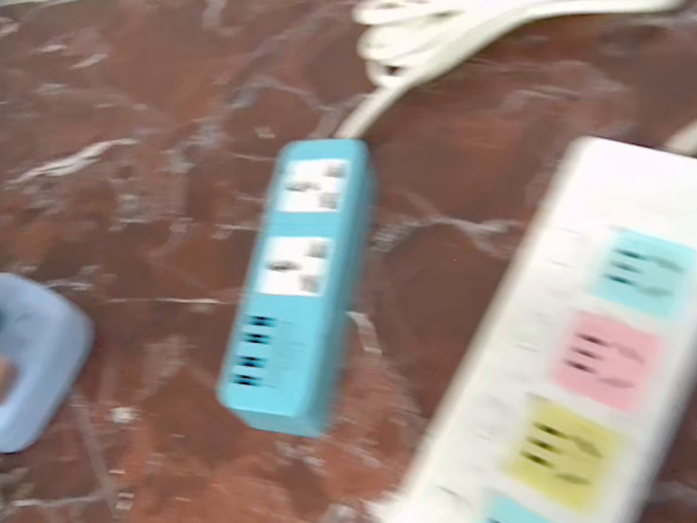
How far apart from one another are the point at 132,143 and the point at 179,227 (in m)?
0.102

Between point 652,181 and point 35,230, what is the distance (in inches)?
16.41

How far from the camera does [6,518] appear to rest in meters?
0.342

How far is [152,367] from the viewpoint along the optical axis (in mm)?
366

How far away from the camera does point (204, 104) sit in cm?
47.2

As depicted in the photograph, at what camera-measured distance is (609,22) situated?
0.393 meters

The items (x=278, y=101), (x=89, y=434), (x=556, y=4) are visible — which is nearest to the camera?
(x=89, y=434)

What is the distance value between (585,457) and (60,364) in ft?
0.987

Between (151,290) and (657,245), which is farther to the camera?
(151,290)

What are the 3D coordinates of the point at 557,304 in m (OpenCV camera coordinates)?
(0.092, 0.020, 0.281)

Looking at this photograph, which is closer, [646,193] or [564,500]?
[564,500]

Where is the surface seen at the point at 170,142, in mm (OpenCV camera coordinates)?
(-137, -83, 464)

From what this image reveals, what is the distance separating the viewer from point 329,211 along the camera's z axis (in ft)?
1.132

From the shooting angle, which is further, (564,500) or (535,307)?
(535,307)

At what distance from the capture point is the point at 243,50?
49.1 centimetres

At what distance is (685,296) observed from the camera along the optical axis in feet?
0.877

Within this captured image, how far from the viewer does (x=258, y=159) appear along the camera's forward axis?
0.427 meters

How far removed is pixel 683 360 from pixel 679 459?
0.140 ft

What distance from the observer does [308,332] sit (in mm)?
310

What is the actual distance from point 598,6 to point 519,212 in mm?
126

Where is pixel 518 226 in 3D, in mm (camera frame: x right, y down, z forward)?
(90, -15, 342)

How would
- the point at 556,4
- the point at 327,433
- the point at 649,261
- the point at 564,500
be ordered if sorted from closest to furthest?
1. the point at 564,500
2. the point at 649,261
3. the point at 327,433
4. the point at 556,4

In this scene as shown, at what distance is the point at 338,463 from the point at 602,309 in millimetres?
140
